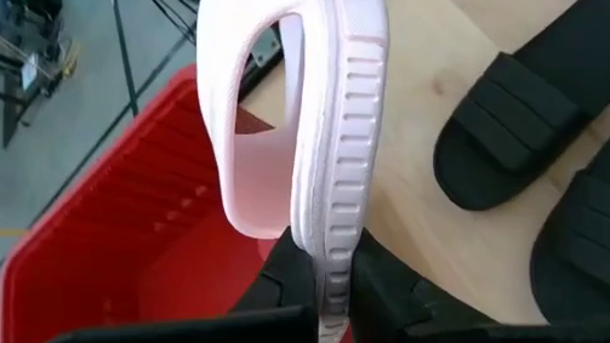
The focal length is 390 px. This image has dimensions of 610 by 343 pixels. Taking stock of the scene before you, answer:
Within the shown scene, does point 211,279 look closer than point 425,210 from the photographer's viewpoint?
No

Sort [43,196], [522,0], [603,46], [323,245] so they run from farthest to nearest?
[43,196] → [522,0] → [603,46] → [323,245]

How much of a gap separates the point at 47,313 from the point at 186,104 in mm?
364

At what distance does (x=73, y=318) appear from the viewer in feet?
1.805

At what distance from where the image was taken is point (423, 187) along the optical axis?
0.435 m

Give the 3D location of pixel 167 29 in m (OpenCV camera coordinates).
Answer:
(-0.910, -0.940, 2.574)

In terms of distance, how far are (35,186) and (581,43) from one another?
4100 millimetres

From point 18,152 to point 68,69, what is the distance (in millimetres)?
1131

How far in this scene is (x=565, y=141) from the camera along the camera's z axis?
33.0 centimetres

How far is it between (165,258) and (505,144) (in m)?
0.531

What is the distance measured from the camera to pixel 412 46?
48.4cm

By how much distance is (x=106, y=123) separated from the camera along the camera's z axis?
111.48 inches

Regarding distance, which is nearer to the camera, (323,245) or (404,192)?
(323,245)

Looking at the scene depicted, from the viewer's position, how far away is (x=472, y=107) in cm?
37.0

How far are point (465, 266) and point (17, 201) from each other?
4.404m

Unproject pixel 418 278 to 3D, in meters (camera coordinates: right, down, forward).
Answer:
(0.021, 0.020, 0.074)

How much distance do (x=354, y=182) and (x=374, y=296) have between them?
2.5 centimetres

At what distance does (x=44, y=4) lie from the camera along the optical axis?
384.7 centimetres

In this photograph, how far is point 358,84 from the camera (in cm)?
8.3

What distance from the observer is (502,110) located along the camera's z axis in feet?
1.139

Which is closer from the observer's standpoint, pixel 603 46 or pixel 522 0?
pixel 603 46

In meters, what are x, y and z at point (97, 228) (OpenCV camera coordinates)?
(-0.286, 0.079, 0.531)

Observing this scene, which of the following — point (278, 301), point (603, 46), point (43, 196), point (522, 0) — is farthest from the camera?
point (43, 196)
